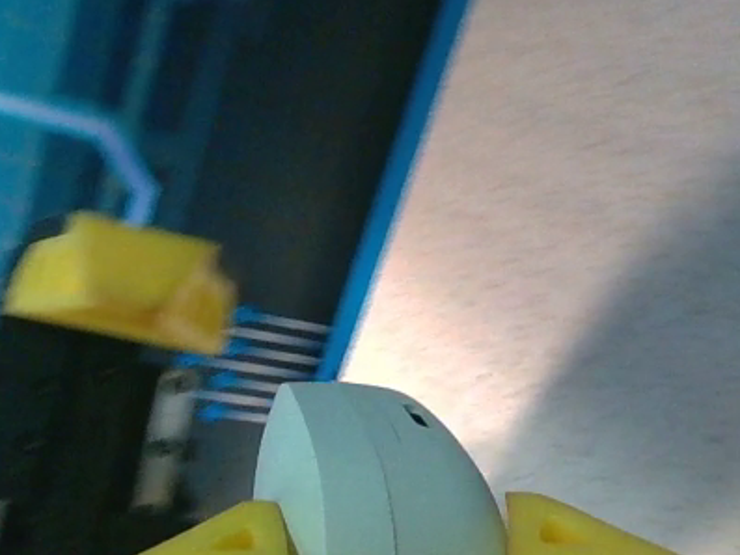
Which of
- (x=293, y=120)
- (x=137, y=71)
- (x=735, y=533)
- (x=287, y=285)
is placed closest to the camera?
(x=735, y=533)

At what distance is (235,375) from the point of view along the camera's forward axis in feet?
2.435

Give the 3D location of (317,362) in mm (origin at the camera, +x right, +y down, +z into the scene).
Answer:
(-55, 89, 771)

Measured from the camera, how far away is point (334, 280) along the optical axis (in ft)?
2.448

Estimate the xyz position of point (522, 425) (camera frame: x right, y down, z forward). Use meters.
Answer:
(0.093, 0.090, 0.440)

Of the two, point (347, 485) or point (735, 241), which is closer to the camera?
point (347, 485)

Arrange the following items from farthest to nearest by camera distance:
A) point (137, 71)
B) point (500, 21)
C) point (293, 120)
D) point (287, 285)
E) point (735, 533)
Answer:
point (287, 285), point (293, 120), point (137, 71), point (500, 21), point (735, 533)

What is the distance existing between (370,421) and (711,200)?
310mm

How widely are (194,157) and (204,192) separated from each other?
0.110 feet

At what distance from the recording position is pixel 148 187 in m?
0.649

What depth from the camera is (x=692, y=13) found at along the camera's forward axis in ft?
1.258

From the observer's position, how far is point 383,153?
2.352ft

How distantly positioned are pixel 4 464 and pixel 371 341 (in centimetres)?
45.5

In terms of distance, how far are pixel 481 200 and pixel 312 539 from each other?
1.549ft

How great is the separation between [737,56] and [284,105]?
410mm

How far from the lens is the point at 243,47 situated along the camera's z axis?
0.636m

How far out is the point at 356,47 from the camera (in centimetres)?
67.0

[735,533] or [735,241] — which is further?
[735,241]

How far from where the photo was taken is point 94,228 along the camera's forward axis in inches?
6.60

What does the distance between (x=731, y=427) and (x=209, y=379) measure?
0.528 m

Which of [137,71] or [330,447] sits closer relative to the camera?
[330,447]

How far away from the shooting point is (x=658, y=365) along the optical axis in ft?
1.171

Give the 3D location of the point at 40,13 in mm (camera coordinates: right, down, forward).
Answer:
(-260, -208, 575)
